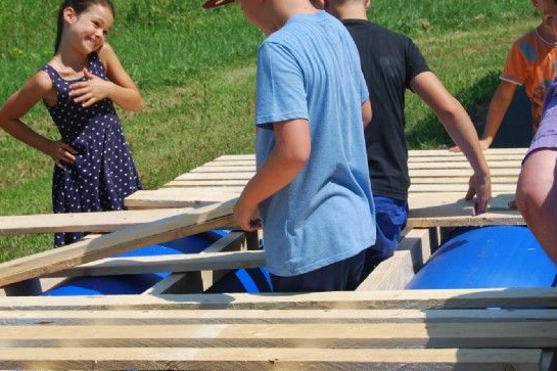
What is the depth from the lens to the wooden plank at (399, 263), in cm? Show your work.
Edges: (429, 228), (373, 291)
Actual span parallel to the image plane ≈ 29.2 cm
Apparent span = sqrt((429 - 373)^2 + (291 - 228)^2) = 84 px
Focal length ≈ 1060 px
Distance from the camera = focal length * actual span / apparent span = 1060 * 29.2 / 84 = 368.5 cm
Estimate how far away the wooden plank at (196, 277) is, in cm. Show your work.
Edges: (152, 294), (242, 232)
Actual span parallel to the image plane ≈ 38.6 cm
Apparent span = sqrt((242 - 152)^2 + (294 - 232)^2) = 109 px
Distance from the camera = focal length * actual span / apparent span = 1060 * 38.6 / 109 = 375.4 cm
